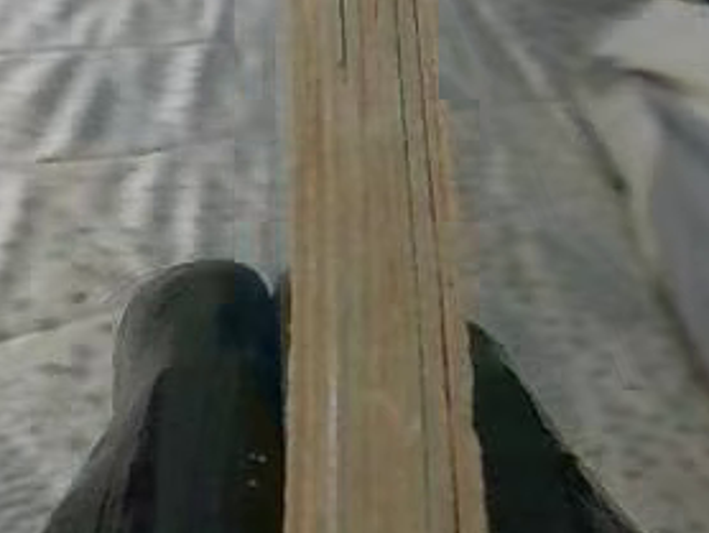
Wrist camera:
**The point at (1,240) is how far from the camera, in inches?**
16.7in.

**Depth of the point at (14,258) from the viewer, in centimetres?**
41.7cm.

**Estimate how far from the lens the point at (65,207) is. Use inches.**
18.1in.

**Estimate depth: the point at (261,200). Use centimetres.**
53.4cm.

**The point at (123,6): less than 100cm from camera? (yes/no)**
Yes.

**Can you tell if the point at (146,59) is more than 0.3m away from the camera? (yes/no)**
Yes.

